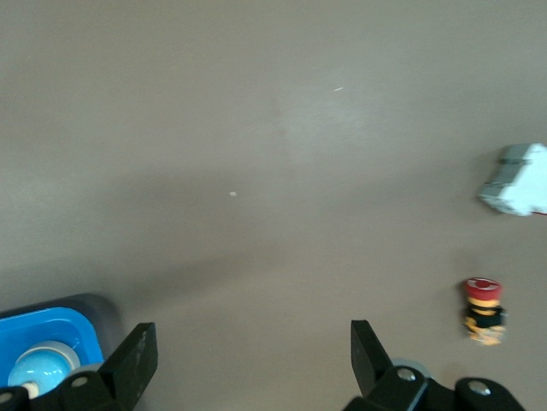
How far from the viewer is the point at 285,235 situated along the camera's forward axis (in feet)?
1.283

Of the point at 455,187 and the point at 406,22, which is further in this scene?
the point at 455,187

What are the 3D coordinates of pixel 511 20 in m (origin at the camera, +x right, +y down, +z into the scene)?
(0.277, -0.219, 0.385)

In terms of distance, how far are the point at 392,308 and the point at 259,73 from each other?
0.328 meters

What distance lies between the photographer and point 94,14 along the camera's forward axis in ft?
1.106

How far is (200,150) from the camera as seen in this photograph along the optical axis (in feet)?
1.205

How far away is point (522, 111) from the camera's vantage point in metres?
0.402

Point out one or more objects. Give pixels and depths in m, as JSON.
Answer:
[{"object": "white block", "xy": [516, 180], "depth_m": 0.376}]

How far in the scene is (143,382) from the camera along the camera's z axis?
5.23 inches

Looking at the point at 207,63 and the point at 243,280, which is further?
the point at 243,280

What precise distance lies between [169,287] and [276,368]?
0.168 m

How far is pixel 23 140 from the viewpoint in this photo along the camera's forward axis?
0.345 m

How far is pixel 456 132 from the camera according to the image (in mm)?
397

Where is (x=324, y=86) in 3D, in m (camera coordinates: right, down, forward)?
(0.055, -0.136, 0.373)

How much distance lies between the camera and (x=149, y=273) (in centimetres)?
37.9

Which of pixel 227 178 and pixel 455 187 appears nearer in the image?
pixel 227 178

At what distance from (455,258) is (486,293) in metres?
0.052

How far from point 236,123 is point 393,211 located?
0.703 ft
